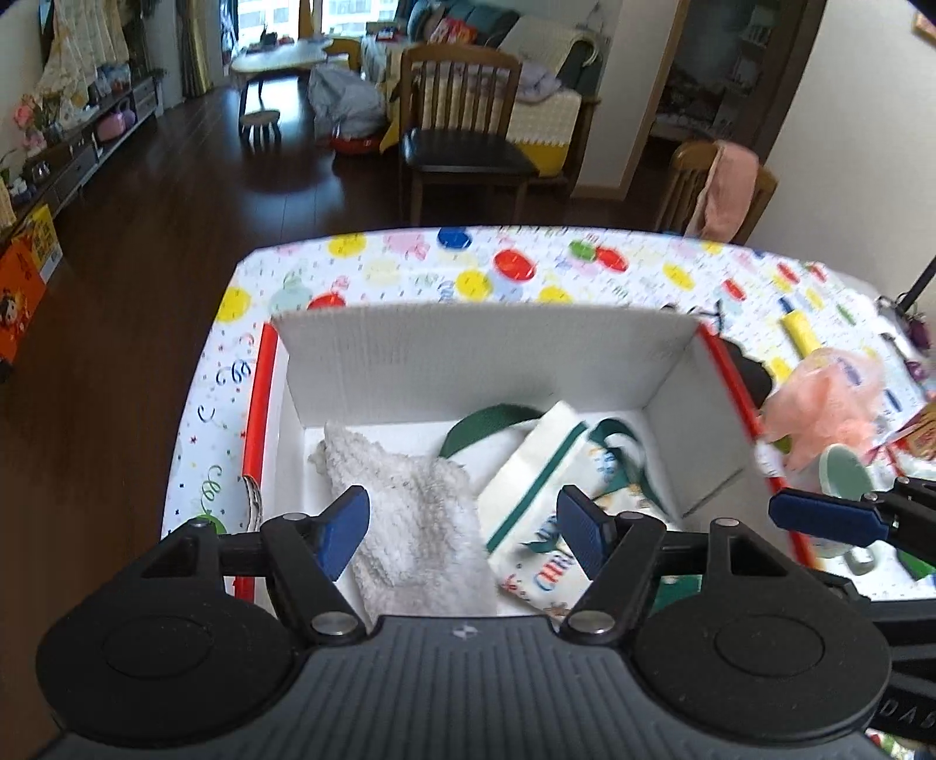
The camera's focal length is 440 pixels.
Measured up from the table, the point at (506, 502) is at 3 cm.
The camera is 26 cm above the table.
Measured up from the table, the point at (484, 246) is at 0 cm.
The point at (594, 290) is 0 cm above the table.
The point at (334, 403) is 3 cm above the table.
